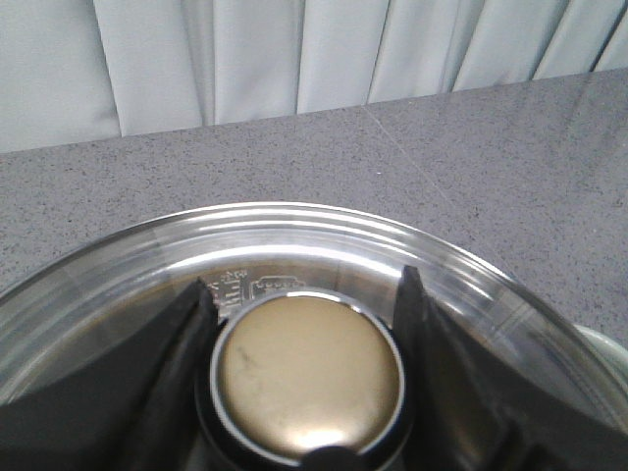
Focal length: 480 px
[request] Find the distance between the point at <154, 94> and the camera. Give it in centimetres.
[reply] 46 centimetres.
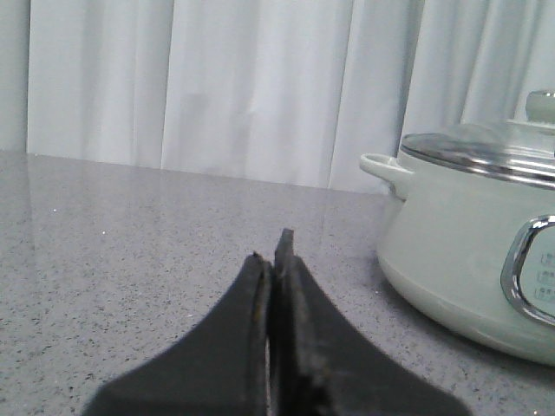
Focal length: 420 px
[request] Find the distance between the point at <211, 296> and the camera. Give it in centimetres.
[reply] 36 centimetres.
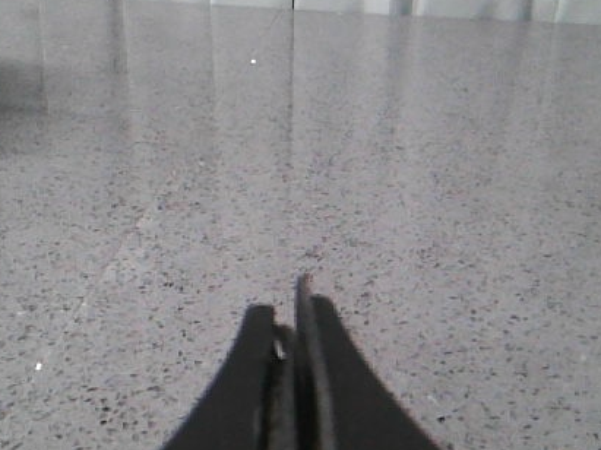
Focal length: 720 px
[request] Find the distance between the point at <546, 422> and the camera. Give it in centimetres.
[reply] 24 centimetres.
